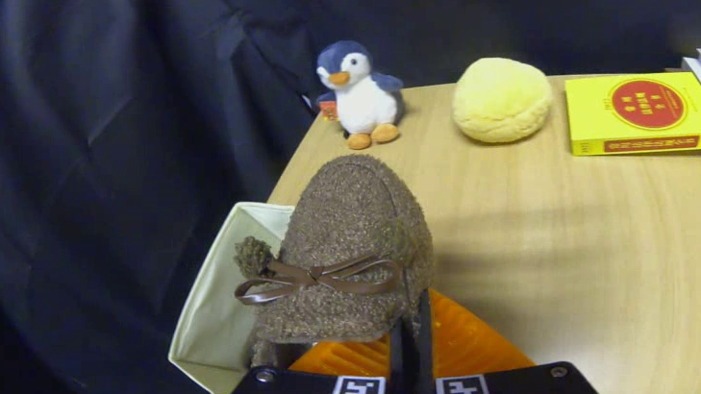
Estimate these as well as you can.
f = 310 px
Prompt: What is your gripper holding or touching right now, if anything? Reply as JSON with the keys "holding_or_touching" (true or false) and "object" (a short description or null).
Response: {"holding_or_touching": true, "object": "fuzzy brown item with a brown ribbon bow"}

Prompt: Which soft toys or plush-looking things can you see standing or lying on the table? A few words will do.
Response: A penguin toy and a fluffy yellow ball

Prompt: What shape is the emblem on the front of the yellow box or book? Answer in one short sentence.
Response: The red emblem is round, like an oval.

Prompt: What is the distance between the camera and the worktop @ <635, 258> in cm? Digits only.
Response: 26.4

